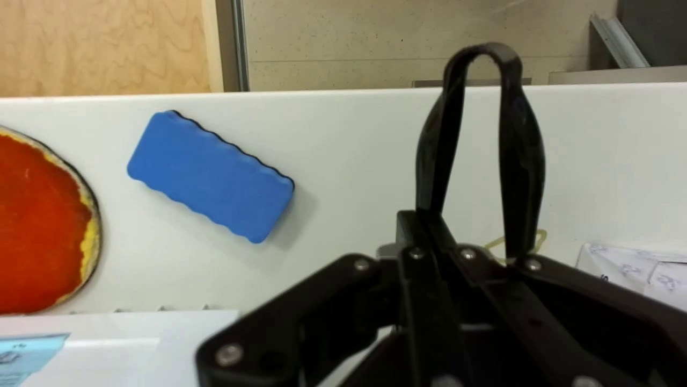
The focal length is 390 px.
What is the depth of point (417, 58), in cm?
109.1
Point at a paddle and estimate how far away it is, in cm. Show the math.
Position in the image: (40, 226)
Edge pixels: (51, 150), (51, 307)
Size in pixels = 307 - 150 = 157 px
True size ~ 12.4 cm
Distance from the camera = focal length * true size / size in pixels = 390 * 12.4 / 157 = 30.8 cm
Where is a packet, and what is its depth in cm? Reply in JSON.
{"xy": [622, 263], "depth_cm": 29.6}
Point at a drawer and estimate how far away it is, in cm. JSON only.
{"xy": [108, 48], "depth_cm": 41.7}
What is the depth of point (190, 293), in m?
0.32
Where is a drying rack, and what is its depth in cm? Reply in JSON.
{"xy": [155, 360], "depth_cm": 23.2}
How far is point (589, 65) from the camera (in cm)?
113.5
